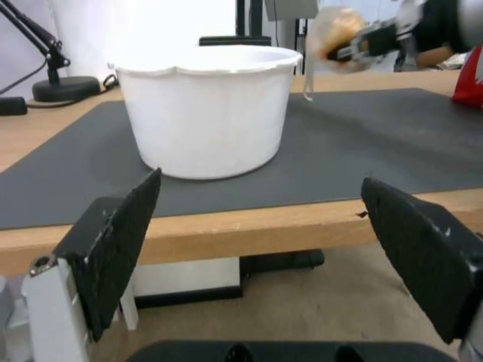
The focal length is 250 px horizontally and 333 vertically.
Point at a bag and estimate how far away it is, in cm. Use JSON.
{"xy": [335, 31], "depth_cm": 37.8}
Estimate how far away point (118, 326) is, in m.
1.05
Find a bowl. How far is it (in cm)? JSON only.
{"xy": [206, 107], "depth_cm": 24.2}
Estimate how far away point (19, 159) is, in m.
0.33
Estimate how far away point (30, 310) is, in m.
0.06
